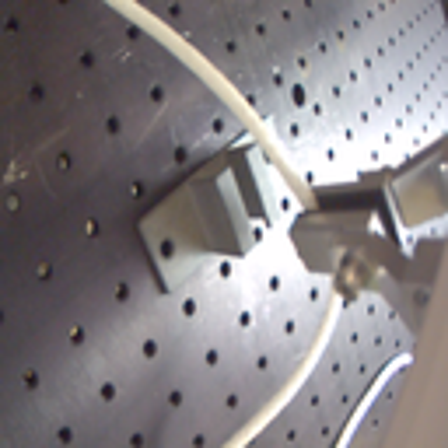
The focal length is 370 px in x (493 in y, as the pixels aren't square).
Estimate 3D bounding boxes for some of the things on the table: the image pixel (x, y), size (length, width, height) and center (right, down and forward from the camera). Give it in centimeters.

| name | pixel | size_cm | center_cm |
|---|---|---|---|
| gray metal bracket | [211, 211] | [5.4, 3.0, 2.8] | [-0.6, -0.1, 16.4] |

